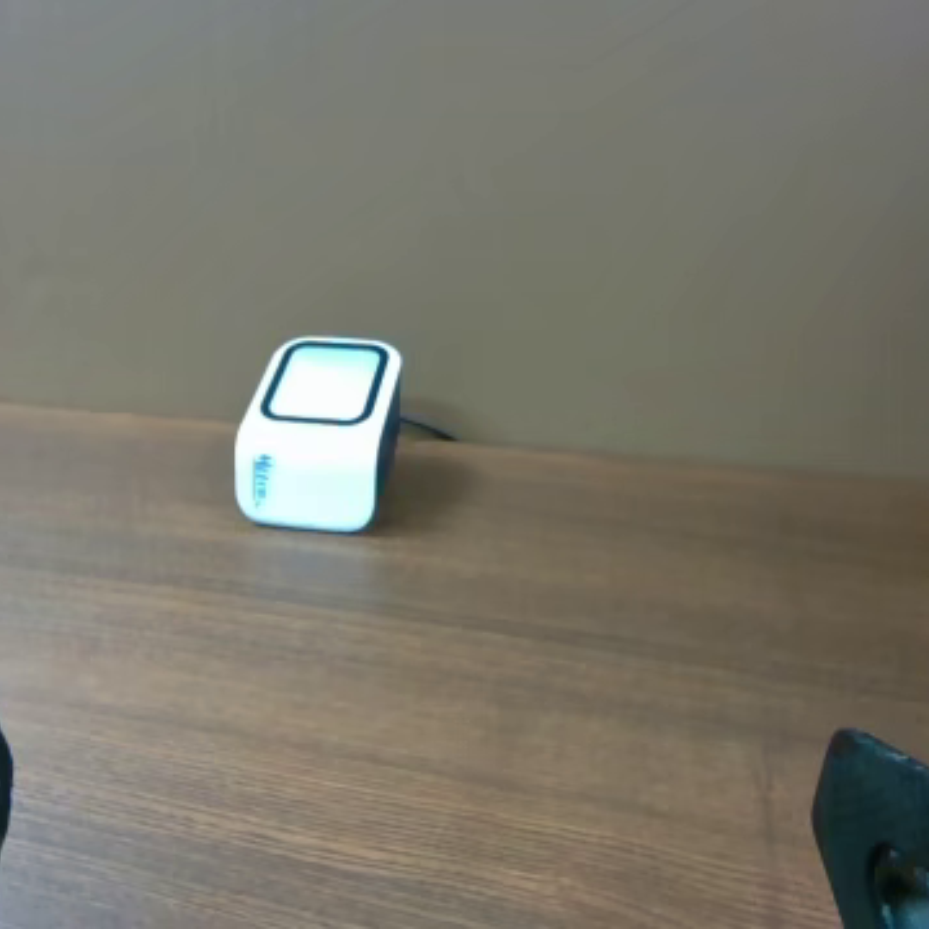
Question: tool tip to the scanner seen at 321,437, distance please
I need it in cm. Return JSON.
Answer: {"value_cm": 41.5}

